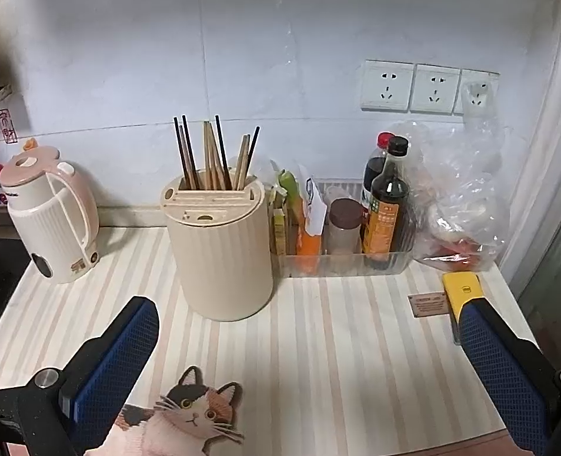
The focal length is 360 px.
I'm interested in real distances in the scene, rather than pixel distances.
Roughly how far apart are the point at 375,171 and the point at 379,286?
0.199 metres

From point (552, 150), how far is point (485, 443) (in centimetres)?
47.9

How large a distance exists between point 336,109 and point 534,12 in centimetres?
41.0

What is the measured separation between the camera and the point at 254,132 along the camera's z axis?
613mm

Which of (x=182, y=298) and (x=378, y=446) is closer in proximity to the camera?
(x=378, y=446)

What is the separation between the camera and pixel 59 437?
5.8 cm

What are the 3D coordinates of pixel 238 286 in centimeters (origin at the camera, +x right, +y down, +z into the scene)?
(-6.1, 8.4, 51.7)

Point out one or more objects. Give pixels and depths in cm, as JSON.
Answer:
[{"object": "cream holder", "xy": [220, 249], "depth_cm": 46.6}]

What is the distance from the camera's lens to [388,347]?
52.0cm

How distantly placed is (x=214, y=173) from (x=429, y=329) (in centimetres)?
41.7

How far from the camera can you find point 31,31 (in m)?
0.457

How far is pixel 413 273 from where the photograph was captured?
62.9 cm

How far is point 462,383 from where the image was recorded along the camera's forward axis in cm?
45.7

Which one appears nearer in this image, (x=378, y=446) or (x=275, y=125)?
(x=378, y=446)

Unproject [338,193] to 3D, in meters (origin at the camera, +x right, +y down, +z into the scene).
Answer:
(0.112, -0.067, 0.696)

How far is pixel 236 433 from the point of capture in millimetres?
421

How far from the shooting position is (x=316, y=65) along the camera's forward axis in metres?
0.531
